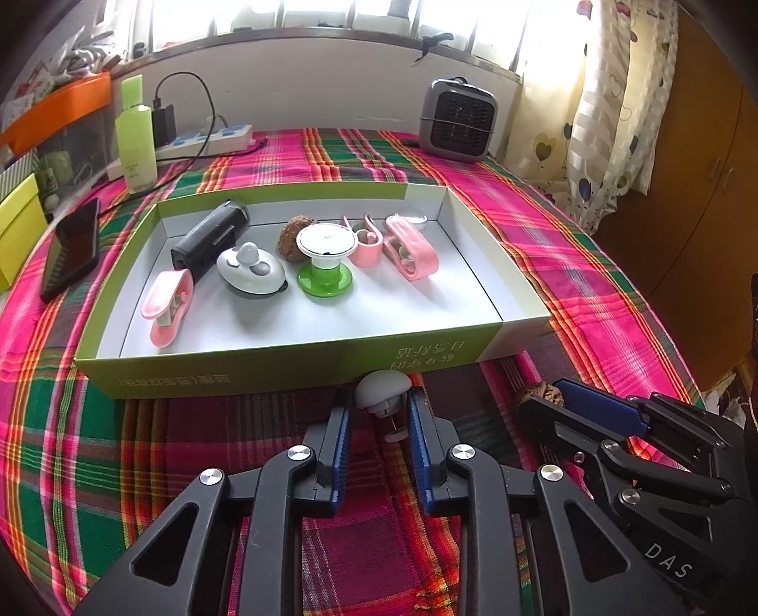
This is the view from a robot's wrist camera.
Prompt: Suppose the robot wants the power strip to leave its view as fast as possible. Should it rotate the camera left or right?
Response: right

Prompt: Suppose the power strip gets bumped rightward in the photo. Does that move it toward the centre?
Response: yes

